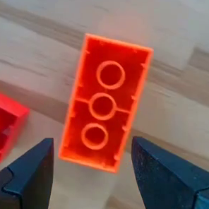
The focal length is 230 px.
Can you tell if the orange block at column 106, row 111 is more than 0.09 m away from the camera? Yes or no?
Yes
Tell me the distance from the viewpoint to the surface at column 90, row 203.
Approx. 0.144 m
distance from camera to the surface at column 166, row 40?
Approx. 0.129 m
